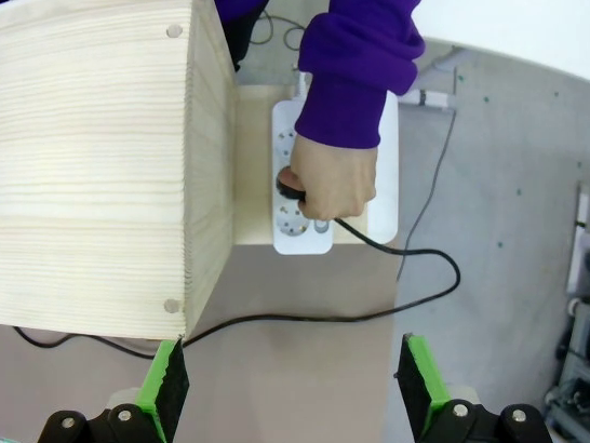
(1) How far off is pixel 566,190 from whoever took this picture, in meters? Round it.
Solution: approximately 1.52 meters
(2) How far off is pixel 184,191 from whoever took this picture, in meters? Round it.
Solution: approximately 0.19 meters
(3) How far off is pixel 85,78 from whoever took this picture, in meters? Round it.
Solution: approximately 0.17 meters
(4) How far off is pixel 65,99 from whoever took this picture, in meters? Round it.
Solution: approximately 0.18 meters
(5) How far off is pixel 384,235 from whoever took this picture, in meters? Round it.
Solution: approximately 0.49 meters
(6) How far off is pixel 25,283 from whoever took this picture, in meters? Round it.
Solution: approximately 0.18 meters
